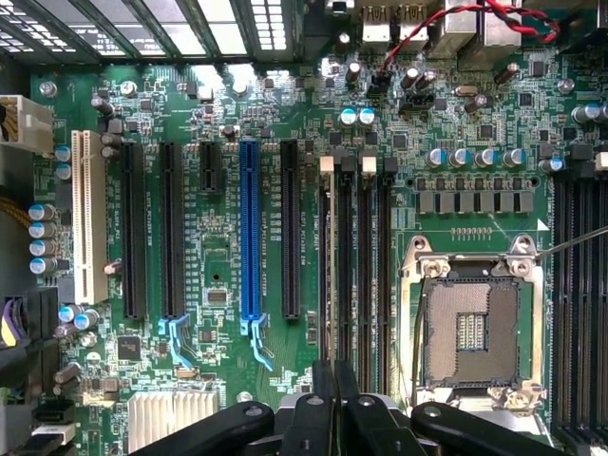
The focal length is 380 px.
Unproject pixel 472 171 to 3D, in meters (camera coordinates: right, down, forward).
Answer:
(0.089, -0.032, 0.196)

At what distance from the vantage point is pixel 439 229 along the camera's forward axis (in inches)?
7.75

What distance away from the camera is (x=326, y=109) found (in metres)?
0.20

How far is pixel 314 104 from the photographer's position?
196 mm

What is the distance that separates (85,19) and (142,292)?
12.8 centimetres

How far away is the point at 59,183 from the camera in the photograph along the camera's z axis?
193mm

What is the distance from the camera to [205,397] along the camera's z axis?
19.4 cm

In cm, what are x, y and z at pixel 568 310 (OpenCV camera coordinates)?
(14.1, 4.1, 19.6)

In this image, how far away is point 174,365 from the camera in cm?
19.8

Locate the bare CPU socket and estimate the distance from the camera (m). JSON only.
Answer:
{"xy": [470, 328], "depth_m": 0.197}

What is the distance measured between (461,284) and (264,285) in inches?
4.08

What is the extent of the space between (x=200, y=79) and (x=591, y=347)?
0.827 ft

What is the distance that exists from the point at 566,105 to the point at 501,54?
5.3 centimetres

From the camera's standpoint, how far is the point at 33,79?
194 mm

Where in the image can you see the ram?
(332, 275)

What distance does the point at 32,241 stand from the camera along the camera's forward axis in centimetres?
19.8
